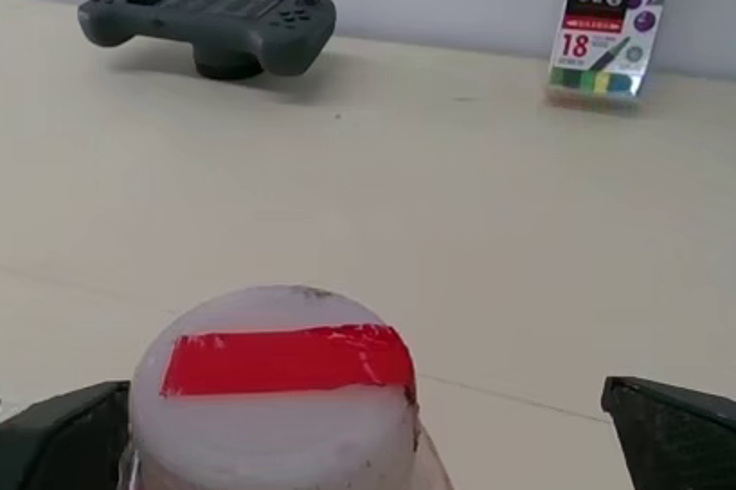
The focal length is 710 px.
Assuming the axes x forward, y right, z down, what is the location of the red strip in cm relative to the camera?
9.1, 0.4, 0.2
